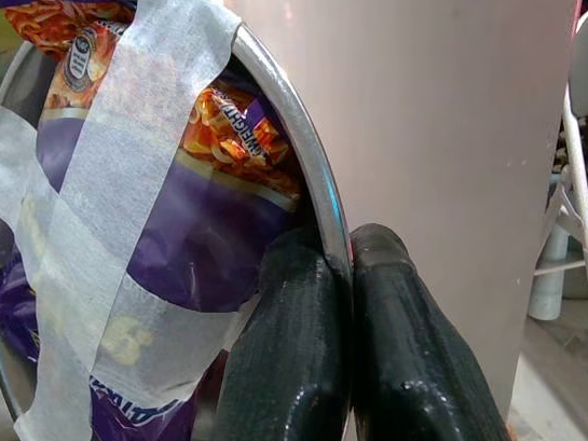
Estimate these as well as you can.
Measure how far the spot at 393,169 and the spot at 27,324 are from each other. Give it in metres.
~0.21 metres.
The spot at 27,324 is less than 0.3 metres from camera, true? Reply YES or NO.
YES.
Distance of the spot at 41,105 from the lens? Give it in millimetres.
~151 millimetres.
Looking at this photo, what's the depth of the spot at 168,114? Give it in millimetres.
~101 millimetres.
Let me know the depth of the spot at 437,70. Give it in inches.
~10 inches.
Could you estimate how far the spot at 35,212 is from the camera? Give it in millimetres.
~136 millimetres.
